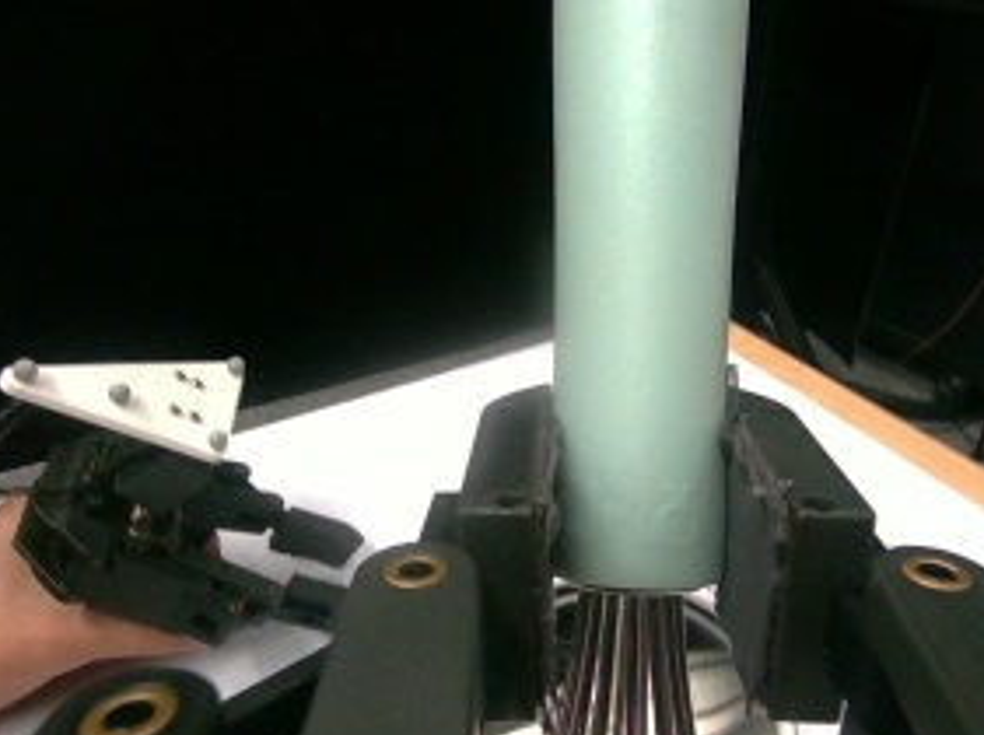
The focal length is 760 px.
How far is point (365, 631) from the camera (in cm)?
6.4
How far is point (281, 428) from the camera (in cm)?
49.5
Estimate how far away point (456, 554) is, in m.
0.076
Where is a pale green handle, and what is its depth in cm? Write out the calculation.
Position in the image: (653, 54)
Edges: (558, 295), (726, 295)
Size in the image = 726 - 558 = 168 px
Real size ≈ 2.1 cm
Distance = focal length × real size / size in the image = 760 × 2.1 / 168 = 9.5 cm
